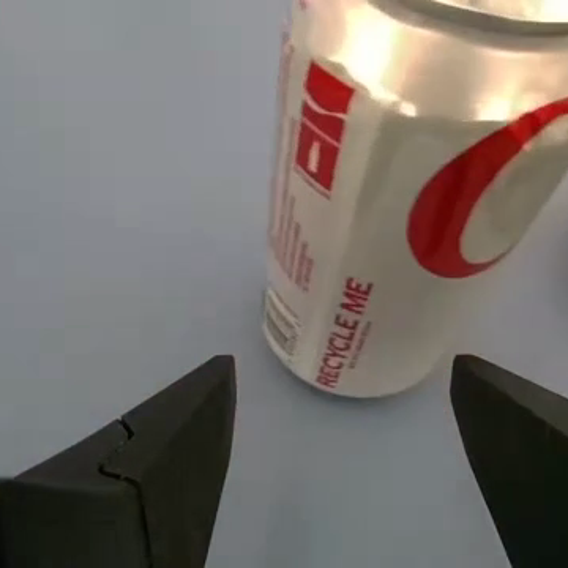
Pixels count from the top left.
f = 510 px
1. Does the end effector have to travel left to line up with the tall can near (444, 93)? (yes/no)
No.
